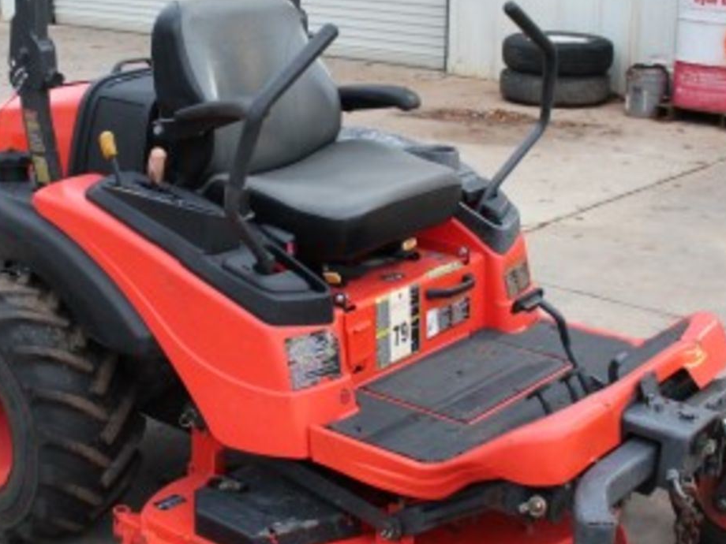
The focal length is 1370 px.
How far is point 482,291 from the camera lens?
359cm

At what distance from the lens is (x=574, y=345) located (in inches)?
142

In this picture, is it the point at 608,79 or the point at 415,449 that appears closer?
the point at 415,449

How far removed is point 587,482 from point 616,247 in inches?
148

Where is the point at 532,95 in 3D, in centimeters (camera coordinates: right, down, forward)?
(121, -126, 989)

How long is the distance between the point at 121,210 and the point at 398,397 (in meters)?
0.79

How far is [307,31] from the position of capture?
12.4ft

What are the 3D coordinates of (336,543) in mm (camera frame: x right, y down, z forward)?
(-59, 588, 2995)

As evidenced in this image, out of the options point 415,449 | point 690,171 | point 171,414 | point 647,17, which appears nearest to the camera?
point 415,449

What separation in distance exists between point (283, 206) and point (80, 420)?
0.71m

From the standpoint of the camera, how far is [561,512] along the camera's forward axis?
2.85 m

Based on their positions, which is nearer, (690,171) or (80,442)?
(80,442)

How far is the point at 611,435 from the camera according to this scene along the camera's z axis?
2.85m

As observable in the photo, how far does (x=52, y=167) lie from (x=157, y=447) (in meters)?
1.01

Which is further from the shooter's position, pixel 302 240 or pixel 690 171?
pixel 690 171

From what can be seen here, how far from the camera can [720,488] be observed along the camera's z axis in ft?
11.3

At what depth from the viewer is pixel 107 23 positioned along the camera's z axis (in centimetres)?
1429

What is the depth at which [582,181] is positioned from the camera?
7677 millimetres

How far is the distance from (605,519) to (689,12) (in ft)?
23.1

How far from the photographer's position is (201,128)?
10.3ft

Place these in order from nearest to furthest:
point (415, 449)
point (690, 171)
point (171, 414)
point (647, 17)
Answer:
point (415, 449) < point (171, 414) < point (690, 171) < point (647, 17)

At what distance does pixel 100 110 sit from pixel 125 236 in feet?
1.82

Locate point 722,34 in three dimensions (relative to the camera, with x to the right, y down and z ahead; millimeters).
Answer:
(2302, -1531, 8932)
